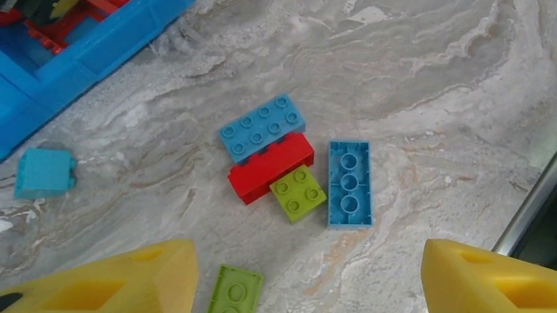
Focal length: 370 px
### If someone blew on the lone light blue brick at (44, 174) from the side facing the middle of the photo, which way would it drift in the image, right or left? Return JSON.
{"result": "left"}

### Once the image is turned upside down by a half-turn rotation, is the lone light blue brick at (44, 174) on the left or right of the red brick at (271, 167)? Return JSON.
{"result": "right"}

